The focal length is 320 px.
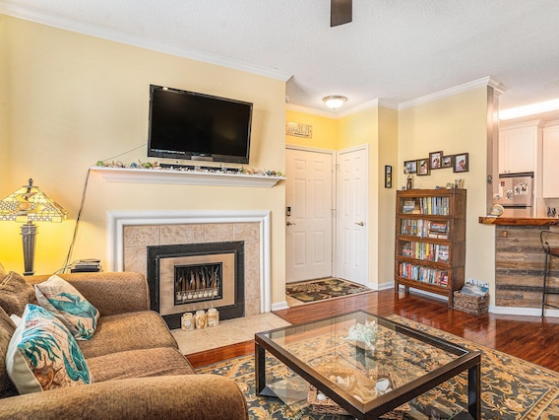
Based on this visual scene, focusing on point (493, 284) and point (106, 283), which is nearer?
point (106, 283)

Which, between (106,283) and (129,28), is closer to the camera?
(106,283)

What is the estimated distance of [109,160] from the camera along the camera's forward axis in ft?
9.28

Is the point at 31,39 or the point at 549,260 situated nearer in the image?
the point at 31,39

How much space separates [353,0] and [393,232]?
3.14 m

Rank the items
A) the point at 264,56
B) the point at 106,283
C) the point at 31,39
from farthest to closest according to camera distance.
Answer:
the point at 264,56
the point at 31,39
the point at 106,283

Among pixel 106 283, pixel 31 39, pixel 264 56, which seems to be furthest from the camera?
pixel 264 56

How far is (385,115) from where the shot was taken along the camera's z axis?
4499 mm

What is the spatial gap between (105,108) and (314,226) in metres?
3.18

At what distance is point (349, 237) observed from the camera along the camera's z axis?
16.2ft

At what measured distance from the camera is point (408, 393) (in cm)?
132

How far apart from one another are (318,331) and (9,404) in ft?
5.44

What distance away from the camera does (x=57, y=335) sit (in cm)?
116

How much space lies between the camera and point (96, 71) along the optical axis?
2788 millimetres

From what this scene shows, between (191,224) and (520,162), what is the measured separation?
17.6 ft

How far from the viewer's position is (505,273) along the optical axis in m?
3.47

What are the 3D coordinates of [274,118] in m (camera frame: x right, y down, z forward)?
(-0.06, -1.00, 3.57)

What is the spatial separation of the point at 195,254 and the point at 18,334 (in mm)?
2109

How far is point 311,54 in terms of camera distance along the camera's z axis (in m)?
3.15

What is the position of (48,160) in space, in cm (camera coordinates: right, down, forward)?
(-183, -40, 263)

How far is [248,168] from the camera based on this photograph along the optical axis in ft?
11.2

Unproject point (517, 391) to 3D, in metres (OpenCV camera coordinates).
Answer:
(1.47, 1.12, 1.96)

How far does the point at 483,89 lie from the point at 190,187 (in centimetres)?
345
